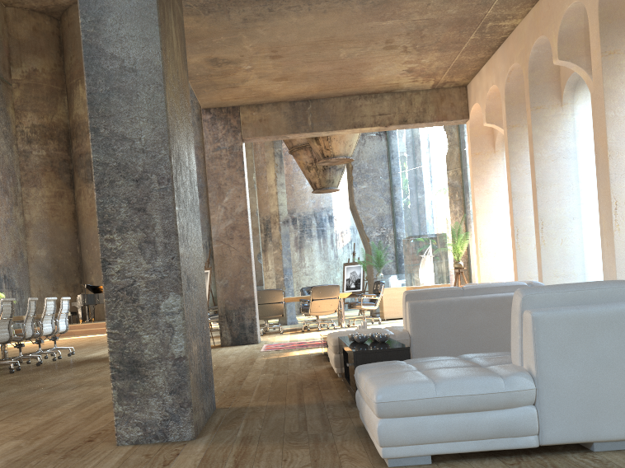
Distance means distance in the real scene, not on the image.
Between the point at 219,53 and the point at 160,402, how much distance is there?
247 inches

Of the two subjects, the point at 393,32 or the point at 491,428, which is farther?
the point at 393,32

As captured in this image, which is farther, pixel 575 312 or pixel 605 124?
pixel 605 124

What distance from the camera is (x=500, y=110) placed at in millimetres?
11061

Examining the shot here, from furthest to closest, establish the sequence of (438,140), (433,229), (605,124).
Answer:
(438,140) > (433,229) > (605,124)

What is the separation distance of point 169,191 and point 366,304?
35.5 ft

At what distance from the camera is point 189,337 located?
4086 mm

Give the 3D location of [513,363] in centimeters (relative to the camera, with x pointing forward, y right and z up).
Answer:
(335, 93, -60)

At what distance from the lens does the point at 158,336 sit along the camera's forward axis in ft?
13.0

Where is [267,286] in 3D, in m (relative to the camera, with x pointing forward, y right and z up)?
(25.34, -1.58, -1.84)

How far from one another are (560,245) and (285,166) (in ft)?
56.0

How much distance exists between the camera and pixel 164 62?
415 cm

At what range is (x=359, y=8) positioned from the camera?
27.4ft

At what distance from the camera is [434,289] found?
257 inches

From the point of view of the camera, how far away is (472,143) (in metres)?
12.0

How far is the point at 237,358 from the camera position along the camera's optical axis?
9071mm

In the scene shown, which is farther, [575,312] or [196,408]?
[196,408]

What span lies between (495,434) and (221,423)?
77.3 inches

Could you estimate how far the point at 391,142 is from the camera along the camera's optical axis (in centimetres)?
2820

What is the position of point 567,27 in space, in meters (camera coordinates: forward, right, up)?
(8.10, 2.69, 2.16)

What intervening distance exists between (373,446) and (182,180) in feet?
6.56

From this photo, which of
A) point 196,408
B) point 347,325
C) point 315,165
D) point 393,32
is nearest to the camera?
point 196,408

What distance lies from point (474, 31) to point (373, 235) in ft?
30.1
